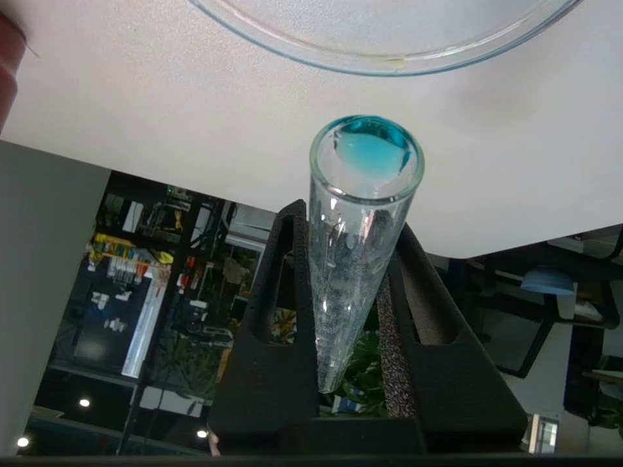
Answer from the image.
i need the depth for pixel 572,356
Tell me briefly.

2.925 meters from the camera.

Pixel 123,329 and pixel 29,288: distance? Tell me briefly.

Around 3.352 meters.

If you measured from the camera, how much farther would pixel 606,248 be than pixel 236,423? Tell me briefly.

by 2.063 meters

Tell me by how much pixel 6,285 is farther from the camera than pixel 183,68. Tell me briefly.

0.411 meters more distance.

